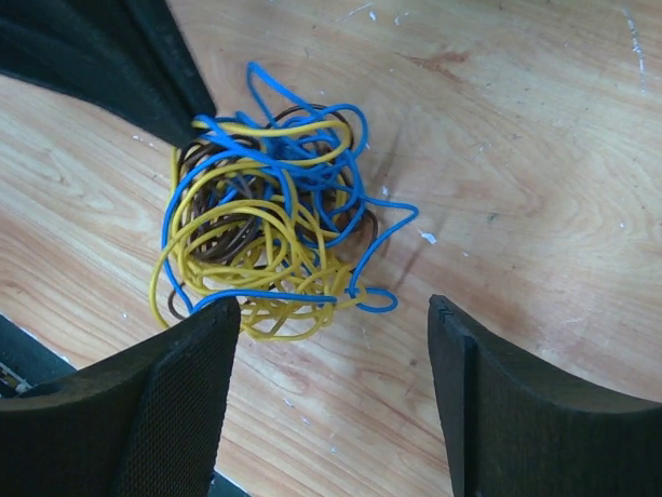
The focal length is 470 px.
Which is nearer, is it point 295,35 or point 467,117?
point 467,117

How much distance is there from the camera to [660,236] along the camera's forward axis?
16.0 cm

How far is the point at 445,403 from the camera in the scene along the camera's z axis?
0.398 feet

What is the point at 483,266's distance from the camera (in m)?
0.178

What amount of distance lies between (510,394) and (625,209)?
0.411 ft

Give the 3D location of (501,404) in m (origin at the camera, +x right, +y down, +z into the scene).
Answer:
(0.029, 0.026, 0.077)

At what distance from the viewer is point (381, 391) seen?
190mm

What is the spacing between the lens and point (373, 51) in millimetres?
194

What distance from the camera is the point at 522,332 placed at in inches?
6.83

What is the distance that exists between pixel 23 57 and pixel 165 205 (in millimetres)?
102

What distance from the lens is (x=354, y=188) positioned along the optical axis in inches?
6.94

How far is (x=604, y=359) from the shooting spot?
164mm

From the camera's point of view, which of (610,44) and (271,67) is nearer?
(610,44)

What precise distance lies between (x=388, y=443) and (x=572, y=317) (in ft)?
0.289

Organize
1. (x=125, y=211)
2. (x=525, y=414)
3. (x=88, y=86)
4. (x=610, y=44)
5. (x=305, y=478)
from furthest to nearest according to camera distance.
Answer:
(x=125, y=211)
(x=305, y=478)
(x=610, y=44)
(x=88, y=86)
(x=525, y=414)

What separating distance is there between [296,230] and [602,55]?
131mm

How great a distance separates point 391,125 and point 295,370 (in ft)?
0.365

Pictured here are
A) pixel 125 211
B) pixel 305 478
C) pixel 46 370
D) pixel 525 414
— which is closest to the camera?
pixel 525 414

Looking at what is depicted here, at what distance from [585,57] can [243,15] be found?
0.147m

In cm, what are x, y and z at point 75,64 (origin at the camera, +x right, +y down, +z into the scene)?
(-6.6, -4.7, 12.2)

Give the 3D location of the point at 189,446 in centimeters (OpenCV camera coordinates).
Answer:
(-3.1, 4.4, 10.5)

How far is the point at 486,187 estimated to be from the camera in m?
0.179

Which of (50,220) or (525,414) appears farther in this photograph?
(50,220)
